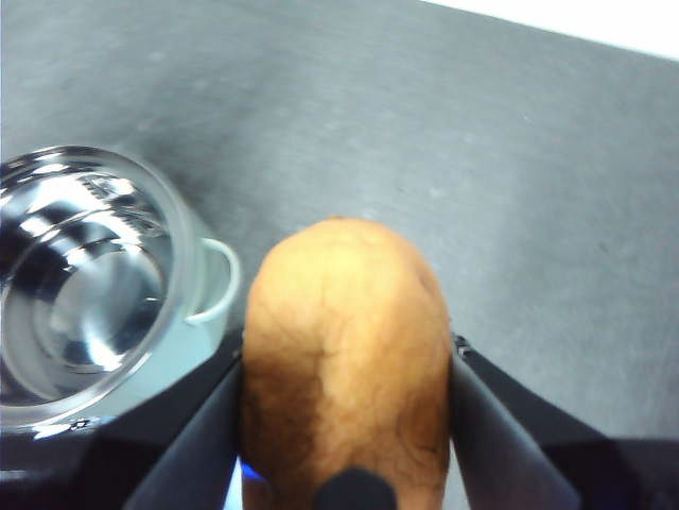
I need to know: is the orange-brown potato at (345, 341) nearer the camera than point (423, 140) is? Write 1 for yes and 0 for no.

1

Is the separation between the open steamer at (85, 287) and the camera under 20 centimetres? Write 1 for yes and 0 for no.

0

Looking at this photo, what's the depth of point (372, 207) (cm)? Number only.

53.9

